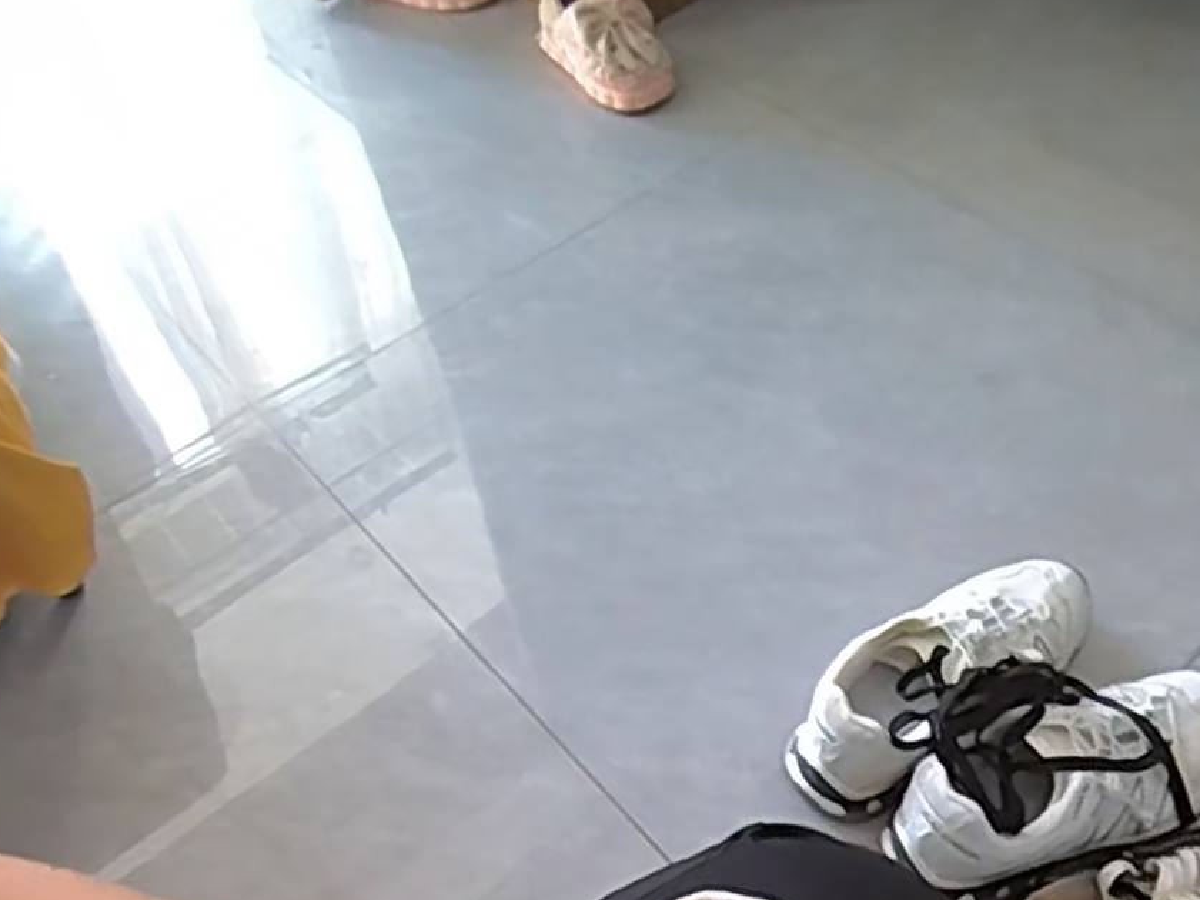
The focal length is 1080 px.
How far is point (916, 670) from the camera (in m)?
0.78
